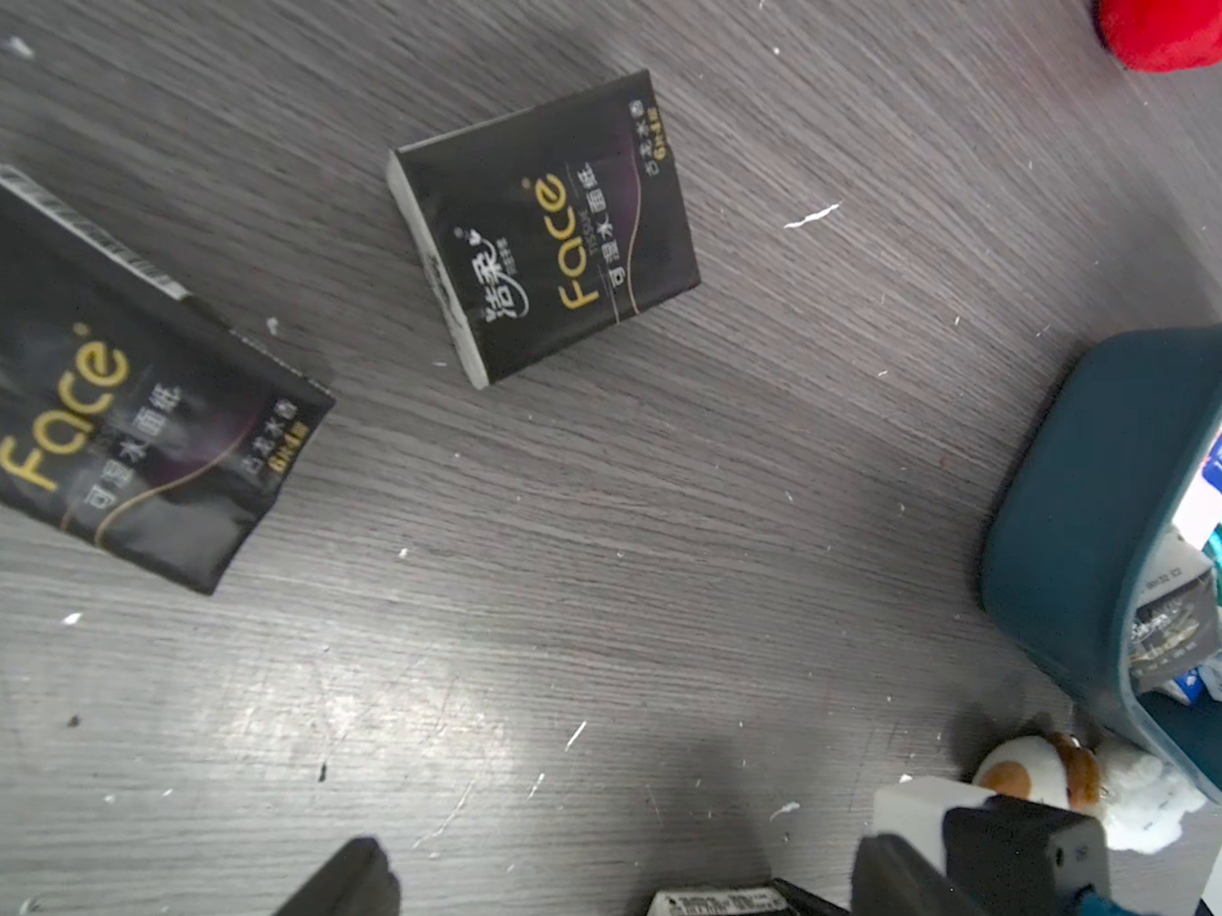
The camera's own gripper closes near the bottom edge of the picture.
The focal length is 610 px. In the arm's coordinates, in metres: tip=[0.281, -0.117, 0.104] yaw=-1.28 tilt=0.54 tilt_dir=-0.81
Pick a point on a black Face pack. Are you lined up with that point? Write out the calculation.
Black Face pack: at (26, 363)
Where the gripper would land: (458, 654)
Offset right in the image ≈ -0.074 m
Offset up in the image ≈ 0.073 m
Image right, in the arm's axes = (cos(yaw), sin(yaw)) = (cos(-1.28), sin(-1.28)) = (0.287, -0.958)
Image up, in the arm's axes = (-sin(yaw), cos(yaw)) = (0.958, 0.287)
Move = offset right × image right + offset up × image up = -0.074 × (0.287, -0.958) + 0.073 × (0.958, 0.287) = (0.049, 0.092) m
Target = tip + move = (0.281, -0.117) + (0.049, 0.092) = (0.330, -0.025) m
Length of the move = √(0.049² + 0.092²) = 0.104 m
Lined up (within 0.02 m)? 0.104 ≥ 0.02, so no
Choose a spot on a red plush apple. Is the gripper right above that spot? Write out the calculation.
Red plush apple: at (1153, 43)
Where the gripper would land: (458, 654)
Offset right in the image ≈ 0.259 m
Offset up in the image ≈ 0.182 m
Image right, in the arm's axes = (cos(yaw), sin(yaw)) = (cos(-1.28), sin(-1.28)) = (0.287, -0.958)
Image up, in the arm's axes = (-sin(yaw), cos(yaw)) = (0.958, 0.287)
Move = offset right × image right + offset up × image up = 0.259 × (0.287, -0.958) + 0.182 × (0.958, 0.287) = (0.249, -0.196) m
Target = tip + move = (0.281, -0.117) + (0.249, -0.196) = (0.530, -0.313) m
Length of the move = √(0.249² + (-0.196)²) = 0.317 m
Lined up (within 0.02 m)? 0.317 ≥ 0.02, so no
